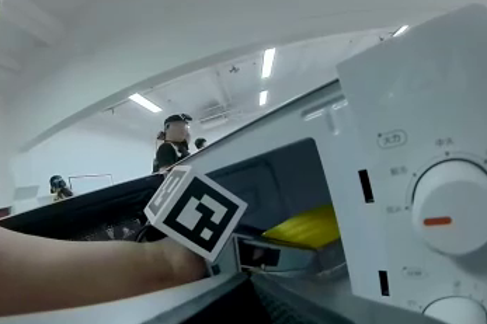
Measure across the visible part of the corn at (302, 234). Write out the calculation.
Actual span ≈ 4.4 cm
Opposite edges: (295, 217), (308, 249)
Span in the image = √((308 − 295)² + (249 − 217)²) = 35 px
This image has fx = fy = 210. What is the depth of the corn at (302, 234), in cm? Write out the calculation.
Depth = focal length × actual span ÷ span in the image = 210 × 4.4 ÷ 35 = 26.4 cm
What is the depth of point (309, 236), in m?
0.252
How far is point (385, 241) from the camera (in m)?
0.114
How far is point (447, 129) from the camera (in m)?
0.071
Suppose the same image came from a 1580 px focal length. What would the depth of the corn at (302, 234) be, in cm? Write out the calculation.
Depth = focal length × actual span ÷ span in the image = 1580 × 4.4 ÷ 35 = 198.6 cm
